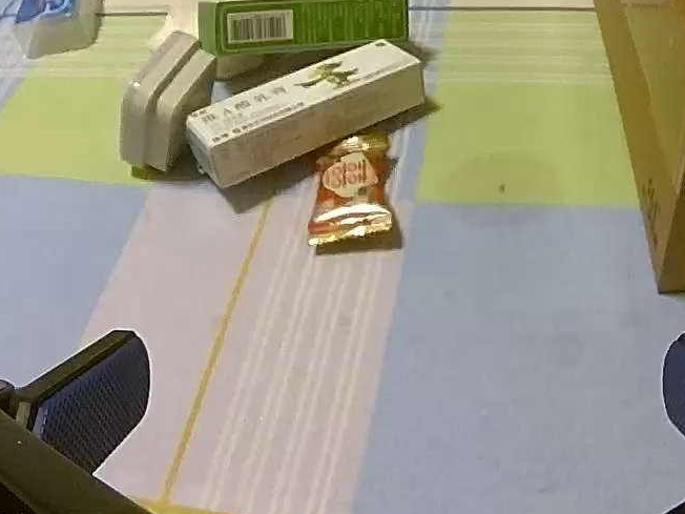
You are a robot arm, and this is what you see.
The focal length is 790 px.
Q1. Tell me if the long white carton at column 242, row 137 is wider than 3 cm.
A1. Yes

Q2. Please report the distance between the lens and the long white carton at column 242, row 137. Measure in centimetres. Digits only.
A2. 38.5

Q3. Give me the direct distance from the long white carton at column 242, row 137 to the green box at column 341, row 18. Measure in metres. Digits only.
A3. 0.100

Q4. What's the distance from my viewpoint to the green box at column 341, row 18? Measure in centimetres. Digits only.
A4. 44.3

